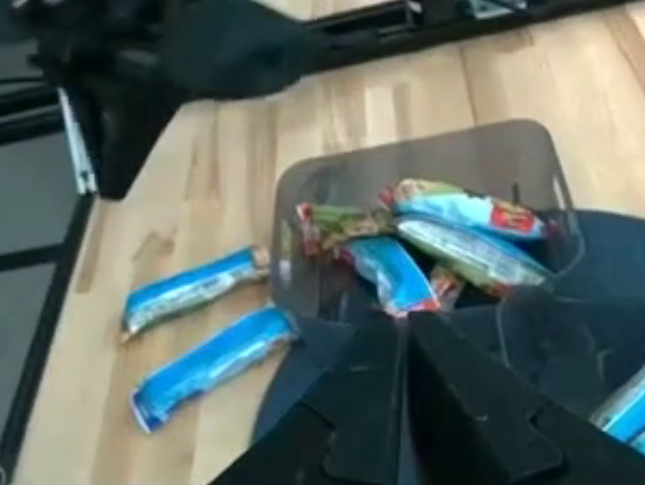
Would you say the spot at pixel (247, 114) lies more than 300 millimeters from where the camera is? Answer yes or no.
Yes.
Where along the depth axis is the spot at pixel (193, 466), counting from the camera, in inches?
18.6 inches.
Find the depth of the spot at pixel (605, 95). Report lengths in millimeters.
589 millimeters.
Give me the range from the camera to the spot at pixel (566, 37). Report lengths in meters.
0.653 meters.
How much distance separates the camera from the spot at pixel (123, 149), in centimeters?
35.9 centimeters.
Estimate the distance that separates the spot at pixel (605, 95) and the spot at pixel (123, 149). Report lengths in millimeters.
421 millimeters.
